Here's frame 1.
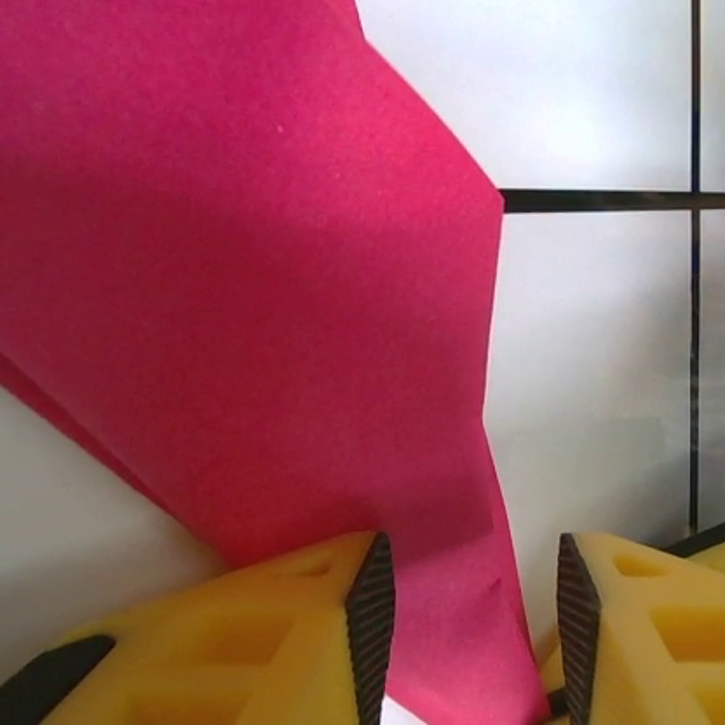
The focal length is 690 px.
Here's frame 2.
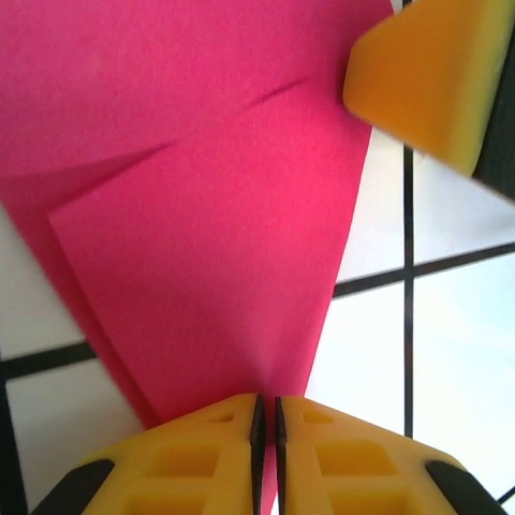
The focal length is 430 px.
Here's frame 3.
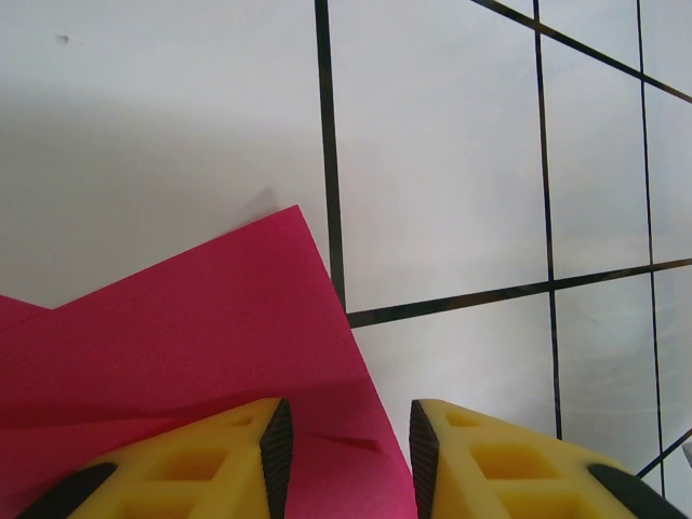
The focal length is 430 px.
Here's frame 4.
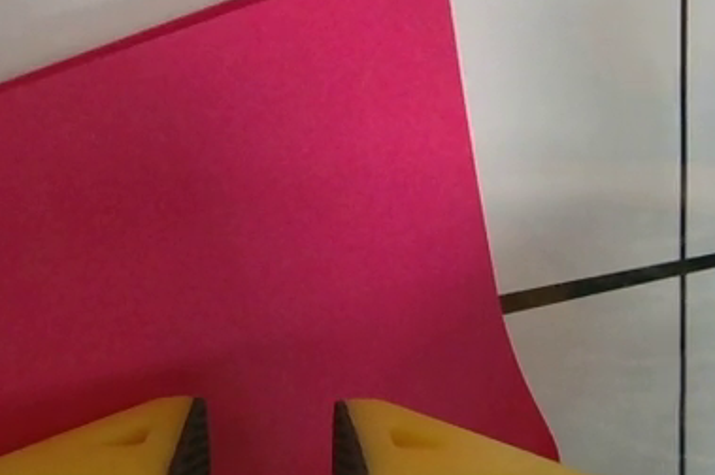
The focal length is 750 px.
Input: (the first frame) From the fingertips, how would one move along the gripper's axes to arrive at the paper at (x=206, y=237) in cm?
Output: The fingertips need to go 3.0 cm left, 4.5 cm up and 0.3 cm forward.
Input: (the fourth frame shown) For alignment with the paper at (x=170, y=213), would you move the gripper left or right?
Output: Left, no doubt.
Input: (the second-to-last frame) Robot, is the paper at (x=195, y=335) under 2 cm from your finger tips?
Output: No
